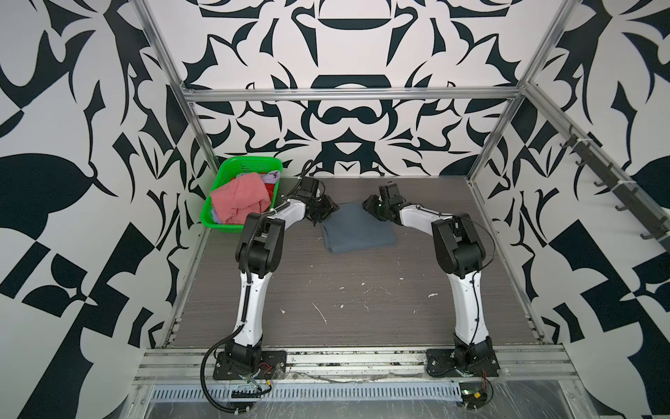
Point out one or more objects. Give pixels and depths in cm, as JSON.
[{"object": "aluminium front base rail", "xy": [157, 364], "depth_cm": 76.6}, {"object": "small electronics board with wires", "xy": [472, 395], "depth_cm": 71.3}, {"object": "white slotted cable duct", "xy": [425, 390], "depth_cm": 71.9}, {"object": "aluminium frame left post", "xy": [148, 19], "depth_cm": 76.5}, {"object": "aluminium frame corner post", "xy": [570, 7], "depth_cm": 74.3}, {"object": "aluminium frame back crossbar", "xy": [442, 90], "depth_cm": 97.9}]
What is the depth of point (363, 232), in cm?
102.5
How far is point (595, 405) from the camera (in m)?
0.695
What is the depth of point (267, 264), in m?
0.605
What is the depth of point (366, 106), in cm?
101.9
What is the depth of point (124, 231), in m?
0.710
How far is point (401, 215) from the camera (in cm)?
80.2
